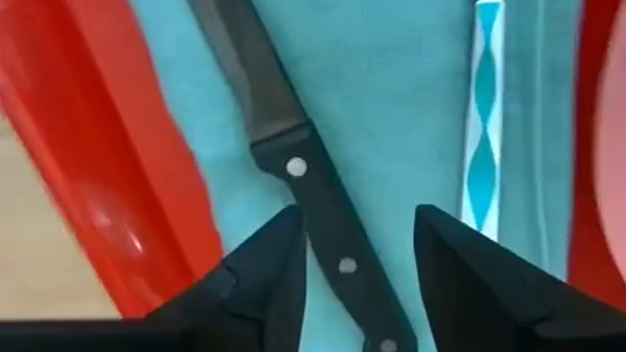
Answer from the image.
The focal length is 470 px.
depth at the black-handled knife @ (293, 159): 15.1 centimeters
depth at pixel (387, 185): 16.6 centimeters
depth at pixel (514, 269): 7.3 centimeters
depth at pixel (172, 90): 14.9 centimeters
